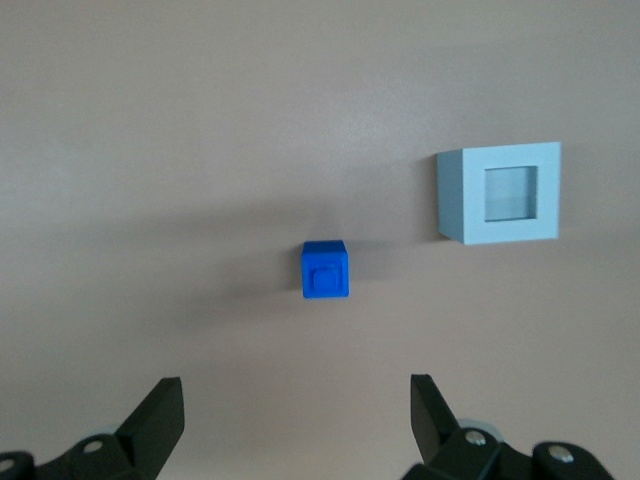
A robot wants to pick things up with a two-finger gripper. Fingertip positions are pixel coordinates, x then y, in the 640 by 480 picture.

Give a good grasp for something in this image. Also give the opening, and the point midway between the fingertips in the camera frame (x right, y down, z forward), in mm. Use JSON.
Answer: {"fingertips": [[292, 270], [357, 268]], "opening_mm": 66, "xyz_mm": [1, 29, 396]}

